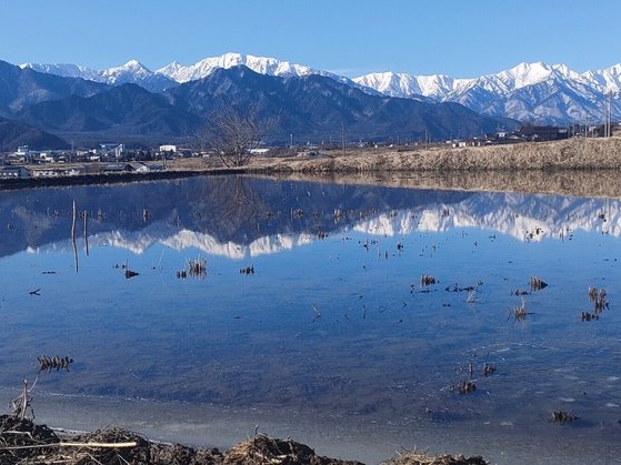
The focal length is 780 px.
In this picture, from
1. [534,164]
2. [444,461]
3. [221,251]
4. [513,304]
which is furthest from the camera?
[534,164]

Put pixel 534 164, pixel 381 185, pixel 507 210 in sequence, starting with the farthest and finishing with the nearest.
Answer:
pixel 534 164
pixel 381 185
pixel 507 210

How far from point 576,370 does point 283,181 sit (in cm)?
5085

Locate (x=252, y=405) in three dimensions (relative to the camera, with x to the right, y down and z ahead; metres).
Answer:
(-0.67, 2.01, 9.10)

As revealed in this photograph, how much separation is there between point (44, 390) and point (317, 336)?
4.00 m

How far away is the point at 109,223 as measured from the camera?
31.3 m

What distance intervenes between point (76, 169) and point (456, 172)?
36300 mm

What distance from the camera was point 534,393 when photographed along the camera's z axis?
8.93 meters

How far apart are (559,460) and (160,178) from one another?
201 feet

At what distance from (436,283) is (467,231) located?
9.45 metres

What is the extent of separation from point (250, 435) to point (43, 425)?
1.99 meters

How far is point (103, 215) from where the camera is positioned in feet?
113

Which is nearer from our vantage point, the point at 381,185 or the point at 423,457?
the point at 423,457

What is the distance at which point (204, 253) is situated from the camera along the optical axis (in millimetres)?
22009

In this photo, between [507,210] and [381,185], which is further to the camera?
[381,185]

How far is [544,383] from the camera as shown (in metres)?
9.28

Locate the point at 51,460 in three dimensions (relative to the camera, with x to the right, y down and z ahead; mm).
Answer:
(-2079, 1833, 6419)

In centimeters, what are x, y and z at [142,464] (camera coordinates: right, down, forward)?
(-136, 189, 645)

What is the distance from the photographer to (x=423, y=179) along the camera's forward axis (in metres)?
58.9

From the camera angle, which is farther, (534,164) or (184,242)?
(534,164)

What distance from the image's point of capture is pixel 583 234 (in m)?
23.2

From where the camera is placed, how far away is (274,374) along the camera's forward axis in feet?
33.7

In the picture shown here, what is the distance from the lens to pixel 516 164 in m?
69.5
